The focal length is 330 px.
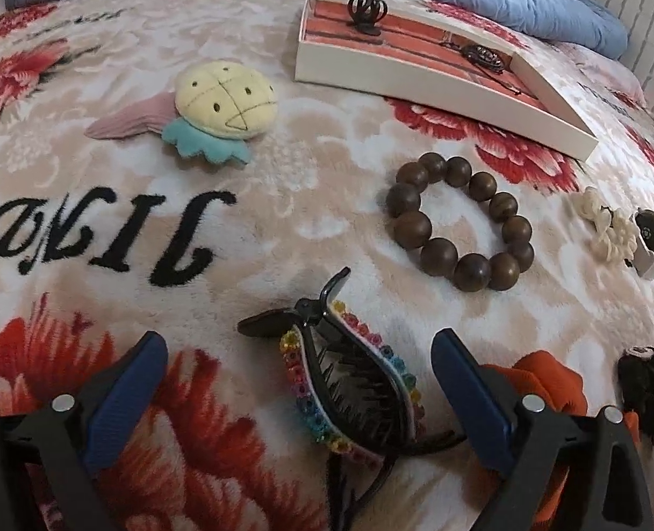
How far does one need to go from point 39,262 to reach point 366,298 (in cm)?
16.0

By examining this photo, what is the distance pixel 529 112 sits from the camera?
0.239 metres

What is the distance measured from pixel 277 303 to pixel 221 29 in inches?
12.81

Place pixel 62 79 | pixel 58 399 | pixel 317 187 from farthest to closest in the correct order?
pixel 62 79, pixel 317 187, pixel 58 399

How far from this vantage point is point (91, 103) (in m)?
0.185

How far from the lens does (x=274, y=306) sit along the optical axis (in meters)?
0.133

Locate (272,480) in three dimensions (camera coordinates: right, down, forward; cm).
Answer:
(-1.7, 7.3, 9.4)

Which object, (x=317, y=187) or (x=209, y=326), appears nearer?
(x=209, y=326)

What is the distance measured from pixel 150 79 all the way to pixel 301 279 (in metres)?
0.215

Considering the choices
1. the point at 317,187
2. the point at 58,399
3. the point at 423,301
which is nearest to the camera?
the point at 58,399

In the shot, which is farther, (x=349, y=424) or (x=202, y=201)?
(x=202, y=201)

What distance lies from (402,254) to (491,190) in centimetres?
8.4

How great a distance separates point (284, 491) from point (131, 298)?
0.314 feet

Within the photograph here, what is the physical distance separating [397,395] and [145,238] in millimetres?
125

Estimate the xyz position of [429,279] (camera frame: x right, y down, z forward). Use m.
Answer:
(0.050, 0.007, 0.156)

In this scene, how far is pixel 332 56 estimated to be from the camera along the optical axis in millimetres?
213

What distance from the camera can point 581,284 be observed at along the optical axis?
0.173m

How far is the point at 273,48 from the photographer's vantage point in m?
0.267

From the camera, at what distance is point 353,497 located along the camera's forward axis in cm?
9.6

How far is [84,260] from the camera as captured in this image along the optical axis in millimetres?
122

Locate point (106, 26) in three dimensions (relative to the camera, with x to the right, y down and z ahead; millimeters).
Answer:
(-297, -326, 289)

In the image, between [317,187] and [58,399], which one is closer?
[58,399]

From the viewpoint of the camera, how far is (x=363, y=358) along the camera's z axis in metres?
0.107
